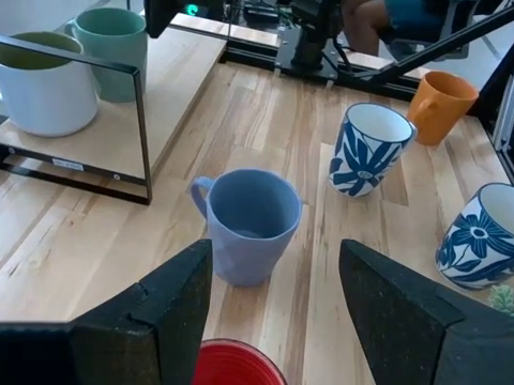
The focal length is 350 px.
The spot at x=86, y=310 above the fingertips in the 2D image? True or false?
False.

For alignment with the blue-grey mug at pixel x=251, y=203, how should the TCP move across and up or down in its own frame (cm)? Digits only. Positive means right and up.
(-1.0, -8.0)

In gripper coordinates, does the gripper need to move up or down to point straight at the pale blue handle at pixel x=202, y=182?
down

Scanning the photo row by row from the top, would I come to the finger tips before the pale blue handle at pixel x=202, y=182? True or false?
False.

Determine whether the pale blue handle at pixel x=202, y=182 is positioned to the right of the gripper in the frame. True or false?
False.

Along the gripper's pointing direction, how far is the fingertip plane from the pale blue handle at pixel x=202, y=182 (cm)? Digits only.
23.7

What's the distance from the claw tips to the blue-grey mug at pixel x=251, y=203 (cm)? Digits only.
26.3

